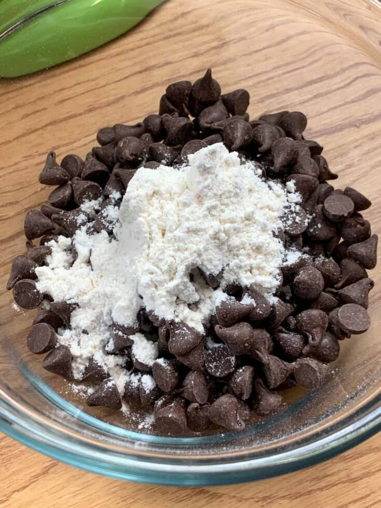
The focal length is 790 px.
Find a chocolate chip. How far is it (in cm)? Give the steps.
Location: (171, 418)
Edges: (164, 434), (180, 398)
Apparent size = √((180 - 164)² + (434 - 398)²) = 39 px
True size ≈ 1.2 cm
Depth = focal length · true size / apparent size = 790 · 1.2 / 39 = 24.3 cm
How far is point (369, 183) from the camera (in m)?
0.295
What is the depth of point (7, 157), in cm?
30.2
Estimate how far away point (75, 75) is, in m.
0.315
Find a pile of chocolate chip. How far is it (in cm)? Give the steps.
Location: (235, 326)
Edges: (116, 126), (308, 388)
Apparent size = √((308 - 116)² + (388 - 126)²) = 325 px
True size ≈ 10.8 cm
Depth = focal length · true size / apparent size = 790 · 10.8 / 325 = 26.3 cm
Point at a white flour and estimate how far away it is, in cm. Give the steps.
Location: (168, 253)
Edges: (58, 330), (291, 185)
Apparent size = √((291 - 58)² + (330 - 185)²) = 274 px
True size ≈ 8.8 cm
Depth = focal length · true size / apparent size = 790 · 8.8 / 274 = 25.4 cm
